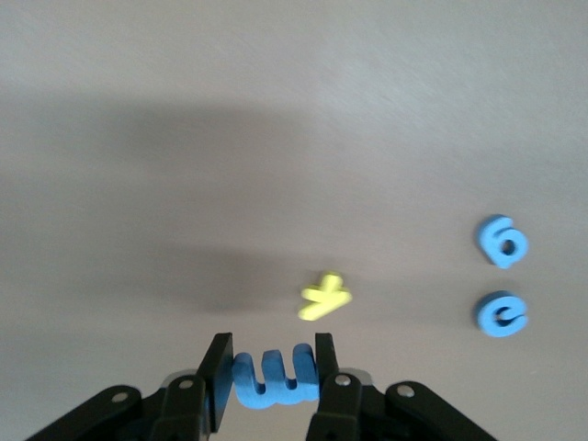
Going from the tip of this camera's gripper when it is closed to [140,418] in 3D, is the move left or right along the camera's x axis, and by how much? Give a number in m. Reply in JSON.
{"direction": "left", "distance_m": 0.036}

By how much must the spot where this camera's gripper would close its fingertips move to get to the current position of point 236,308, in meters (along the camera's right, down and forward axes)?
(-0.030, -0.001, 0.079)

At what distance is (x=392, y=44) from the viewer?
19.5cm

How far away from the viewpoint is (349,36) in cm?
19.4

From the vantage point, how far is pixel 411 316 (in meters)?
0.247

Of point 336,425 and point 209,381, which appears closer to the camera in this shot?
point 336,425

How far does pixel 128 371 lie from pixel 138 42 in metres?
0.220

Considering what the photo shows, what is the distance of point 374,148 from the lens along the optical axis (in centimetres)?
21.2

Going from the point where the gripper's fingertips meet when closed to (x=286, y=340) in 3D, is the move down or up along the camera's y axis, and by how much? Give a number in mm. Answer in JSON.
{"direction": "down", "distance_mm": 24}

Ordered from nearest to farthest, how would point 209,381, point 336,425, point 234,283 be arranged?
1. point 336,425
2. point 209,381
3. point 234,283

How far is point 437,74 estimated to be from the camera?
7.89 inches

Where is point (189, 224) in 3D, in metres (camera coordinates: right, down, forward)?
(-0.067, 0.002, 0.225)

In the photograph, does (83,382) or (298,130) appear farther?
(83,382)

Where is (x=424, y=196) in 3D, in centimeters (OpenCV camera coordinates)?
(8.0, -1.6, 22.1)

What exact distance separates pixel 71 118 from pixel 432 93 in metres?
0.209

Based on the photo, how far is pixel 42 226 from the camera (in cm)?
22.3

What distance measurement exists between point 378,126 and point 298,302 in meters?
0.125

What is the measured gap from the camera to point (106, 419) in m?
0.097

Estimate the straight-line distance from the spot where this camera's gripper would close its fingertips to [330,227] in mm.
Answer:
91

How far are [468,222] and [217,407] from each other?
7.22 inches

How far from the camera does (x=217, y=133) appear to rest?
208mm

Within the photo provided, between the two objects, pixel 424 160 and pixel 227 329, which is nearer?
pixel 424 160

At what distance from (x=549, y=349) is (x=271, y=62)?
276 millimetres

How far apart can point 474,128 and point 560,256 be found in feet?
0.358

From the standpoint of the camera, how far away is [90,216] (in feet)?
0.727

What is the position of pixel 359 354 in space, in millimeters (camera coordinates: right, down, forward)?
(46, 95, 256)

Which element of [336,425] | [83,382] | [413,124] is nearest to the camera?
[336,425]
